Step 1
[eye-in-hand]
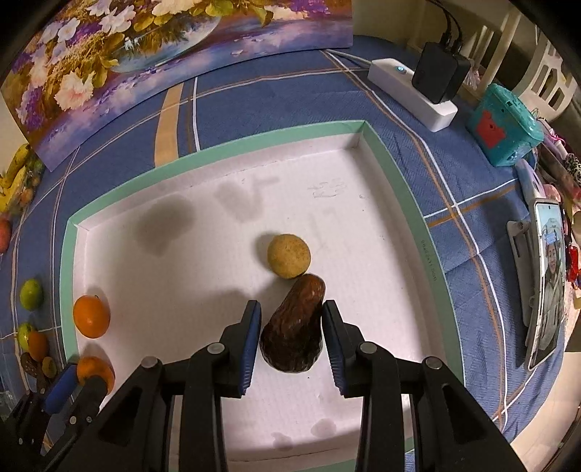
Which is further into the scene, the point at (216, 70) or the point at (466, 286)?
point at (216, 70)
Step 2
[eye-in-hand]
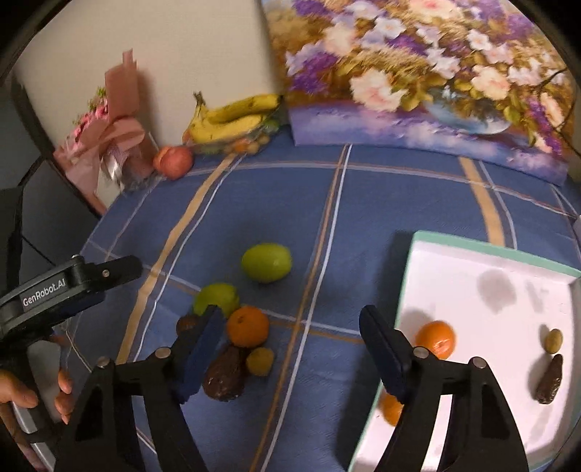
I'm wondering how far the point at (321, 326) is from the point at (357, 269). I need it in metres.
0.065
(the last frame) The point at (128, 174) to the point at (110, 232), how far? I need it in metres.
0.147
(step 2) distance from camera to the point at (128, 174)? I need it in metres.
0.422
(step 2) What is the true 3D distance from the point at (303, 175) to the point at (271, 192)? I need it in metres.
0.055
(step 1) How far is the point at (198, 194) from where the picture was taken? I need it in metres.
0.163
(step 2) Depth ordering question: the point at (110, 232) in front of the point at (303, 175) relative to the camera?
No
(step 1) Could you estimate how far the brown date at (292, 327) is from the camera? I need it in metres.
0.102
